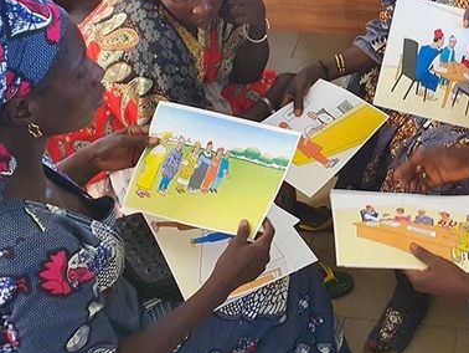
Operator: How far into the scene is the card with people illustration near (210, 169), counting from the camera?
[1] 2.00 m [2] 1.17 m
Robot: 1
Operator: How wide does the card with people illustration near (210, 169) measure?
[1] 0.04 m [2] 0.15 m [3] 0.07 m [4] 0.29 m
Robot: 4
